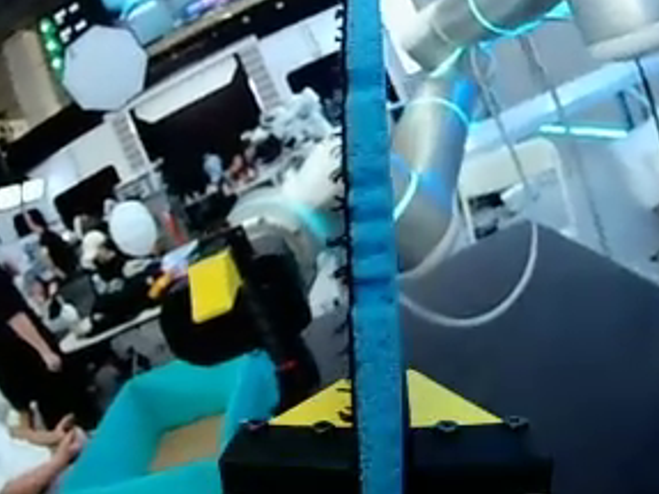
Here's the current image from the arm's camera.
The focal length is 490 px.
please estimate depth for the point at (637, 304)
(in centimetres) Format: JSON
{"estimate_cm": 62.5}

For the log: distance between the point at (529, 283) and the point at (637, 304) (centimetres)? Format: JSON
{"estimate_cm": 25.2}

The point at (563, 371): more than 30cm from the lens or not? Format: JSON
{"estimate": true}

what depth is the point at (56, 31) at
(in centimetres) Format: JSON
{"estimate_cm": 588.5}

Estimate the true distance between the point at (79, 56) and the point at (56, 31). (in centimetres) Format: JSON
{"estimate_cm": 243.6}

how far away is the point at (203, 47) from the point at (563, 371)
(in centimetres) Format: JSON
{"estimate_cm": 691.8}

